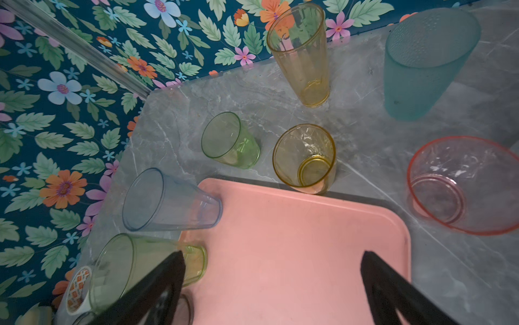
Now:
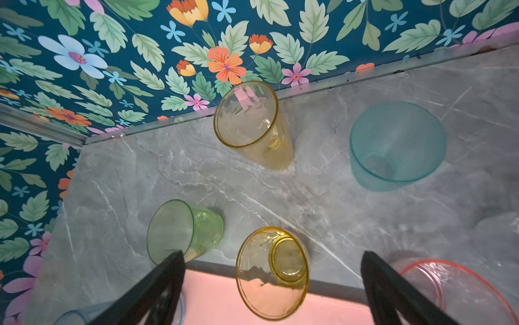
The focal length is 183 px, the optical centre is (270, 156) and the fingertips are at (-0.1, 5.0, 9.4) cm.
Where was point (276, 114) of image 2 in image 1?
[321, 25]
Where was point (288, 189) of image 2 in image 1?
[321, 122]
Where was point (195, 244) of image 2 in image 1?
[237, 150]
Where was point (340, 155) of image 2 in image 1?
[374, 92]
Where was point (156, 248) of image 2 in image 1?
[207, 148]
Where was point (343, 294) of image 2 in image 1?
[363, 201]
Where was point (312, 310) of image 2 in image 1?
[332, 213]
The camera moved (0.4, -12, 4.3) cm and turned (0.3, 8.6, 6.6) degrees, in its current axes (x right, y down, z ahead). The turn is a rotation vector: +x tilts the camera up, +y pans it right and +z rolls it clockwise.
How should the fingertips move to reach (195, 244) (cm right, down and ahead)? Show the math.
In image 1: (237, 150)
Lens distortion: small
Corrected for the turn = (237, 150) rotated by (-0.3, -8.6, -6.6) degrees = (207, 156)
Disparity in y = 156 − 244 = -88 px
Pixels from centre = 156 − 156 = 0 px
Depth = (focal length × move down − pixels from centre × move ahead) / disparity = (183 × (-12) − 0 × 4.3) / (-88) = (-2196 − 0) / (-88) = -2196 / (-88) = 25.0 cm
Right of the camera ≈ -10.3 cm
Down from the camera ≈ 11.4 cm
From the fingertips = (right, down, depth) − fingertips = (-10.3, 11.4, 25.0) − (-0.1, 5.0, 9.4) = (-10.2, 6.4, 15.6) cm
Between the fingers? no
